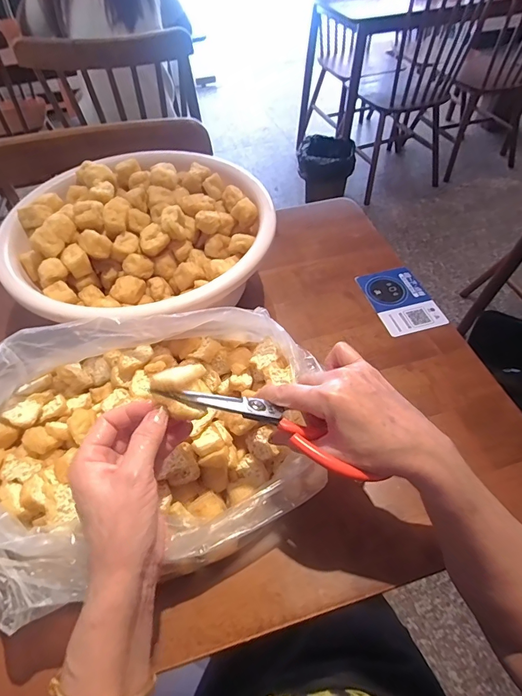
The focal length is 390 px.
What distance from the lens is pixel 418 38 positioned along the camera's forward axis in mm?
1764

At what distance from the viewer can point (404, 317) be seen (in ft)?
1.824

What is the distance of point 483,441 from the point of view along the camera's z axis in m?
0.434

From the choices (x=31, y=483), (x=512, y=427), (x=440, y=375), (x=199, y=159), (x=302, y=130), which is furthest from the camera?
(x=302, y=130)

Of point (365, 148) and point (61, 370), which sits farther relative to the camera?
point (365, 148)

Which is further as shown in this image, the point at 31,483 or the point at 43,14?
the point at 43,14

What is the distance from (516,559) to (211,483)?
0.257 metres

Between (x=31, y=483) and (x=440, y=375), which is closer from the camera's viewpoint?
(x=31, y=483)

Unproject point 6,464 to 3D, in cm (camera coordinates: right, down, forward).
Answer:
(-21.8, 10.0, 33.3)

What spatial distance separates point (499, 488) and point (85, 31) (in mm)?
1475

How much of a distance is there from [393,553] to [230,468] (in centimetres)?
17.3

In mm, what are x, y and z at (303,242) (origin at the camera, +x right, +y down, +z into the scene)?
(73, -181, 665)

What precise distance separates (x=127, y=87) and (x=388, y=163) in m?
1.946

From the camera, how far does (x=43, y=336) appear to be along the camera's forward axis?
358mm

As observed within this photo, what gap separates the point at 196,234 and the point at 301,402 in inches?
12.37

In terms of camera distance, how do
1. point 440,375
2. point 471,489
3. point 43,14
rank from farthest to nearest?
point 43,14, point 440,375, point 471,489

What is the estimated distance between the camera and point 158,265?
50.7cm

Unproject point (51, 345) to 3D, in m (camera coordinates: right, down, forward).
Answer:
(-0.197, -0.003, 0.364)

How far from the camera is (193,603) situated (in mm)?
347

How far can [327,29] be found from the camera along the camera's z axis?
2.237m

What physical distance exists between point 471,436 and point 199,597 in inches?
13.01

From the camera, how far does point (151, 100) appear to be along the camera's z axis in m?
1.111

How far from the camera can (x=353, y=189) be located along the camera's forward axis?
225.4 centimetres
